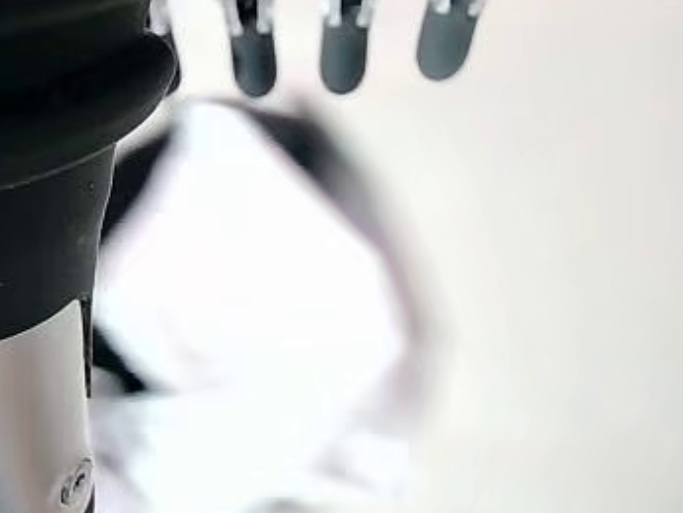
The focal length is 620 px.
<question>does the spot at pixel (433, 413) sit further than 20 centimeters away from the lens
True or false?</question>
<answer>true</answer>
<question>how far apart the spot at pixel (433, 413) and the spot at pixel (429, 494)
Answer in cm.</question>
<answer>4.2 centimeters</answer>
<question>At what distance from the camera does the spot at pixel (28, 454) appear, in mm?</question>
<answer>78 millimeters</answer>
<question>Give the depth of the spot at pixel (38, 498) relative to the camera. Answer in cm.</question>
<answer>8.3 centimeters</answer>
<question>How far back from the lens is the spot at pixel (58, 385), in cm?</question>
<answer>7.7 centimeters</answer>
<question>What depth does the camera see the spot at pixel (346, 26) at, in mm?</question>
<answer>177 millimeters</answer>
